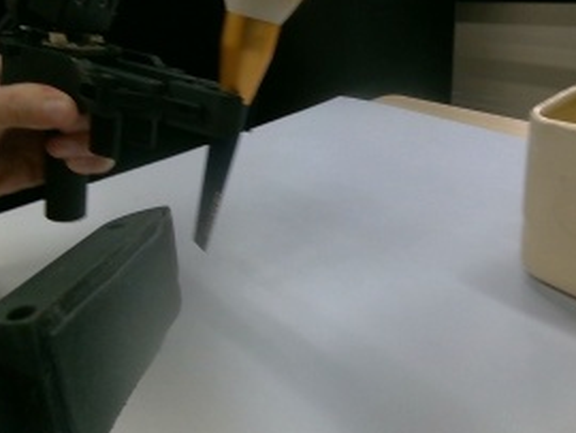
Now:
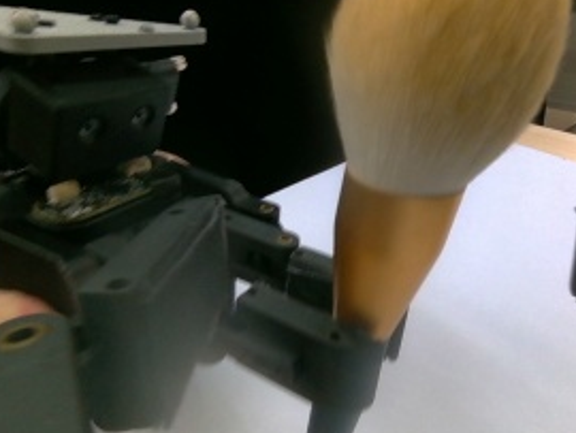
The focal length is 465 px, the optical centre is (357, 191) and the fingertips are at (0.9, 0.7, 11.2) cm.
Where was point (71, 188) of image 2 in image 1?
[63, 37]
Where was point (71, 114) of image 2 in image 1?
out of view
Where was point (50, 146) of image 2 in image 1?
[60, 2]
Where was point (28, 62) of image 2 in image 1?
out of view
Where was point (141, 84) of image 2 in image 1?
out of view
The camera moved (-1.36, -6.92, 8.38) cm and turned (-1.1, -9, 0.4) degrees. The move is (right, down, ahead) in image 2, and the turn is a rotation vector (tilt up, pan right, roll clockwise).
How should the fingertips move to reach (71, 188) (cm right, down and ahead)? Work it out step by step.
Same point in image 1: (63, 37)
Lens distortion: small
Without the rotation = (63, 37) rotated by (1.1, 9, -0.4) degrees = (154, 41)
Disparity in y = 41 − 188 = -147 px
Pixels from centre = 41 − 191 = -150 px
Depth = (focal length × move down − pixels from centre × move ahead) / disparity = (465 × (-6.92) − (-150) × 8.38) / (-147) = (-3217.8 − (-1257)) / (-147) = -1960.8 / (-147) = 13.3 cm
Right of the camera = (x − centre x) × depth / focal length = (71 − 357) × 13.3 / 465 = -8.2 cm
Down from the camera = (y − centre y) × depth / focal length = (188 − 191) × 13.3 / 465 = -0.1 cm
From the fingertips = (right, down, depth) − fingertips = (-8.2, -0.1, 13.3) − (0.9, 0.7, 11.2) = (-9.1, -0.8, 2.1) cm
Between the fingers? no
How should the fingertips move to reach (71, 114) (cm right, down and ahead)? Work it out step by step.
Same point in image 1: out of view, so can't triangulate
Depth ≈ 12.7 cm
Right of the camera = (x − centre x) × depth / focal length = (71 − 357) × 12.7 / 465 = -7.8 cm
Down from the camera = (y − centre y) × depth / focal length = (114 − 191) × 12.7 / 465 = -2.1 cm
From the fingertips = (right, down, depth) − fingertips = (-7.8, -2.1, 12.7) − (0.9, 0.7, 11.2) = (-8.7, -2.8, 1.5) cm
Between the fingers? no
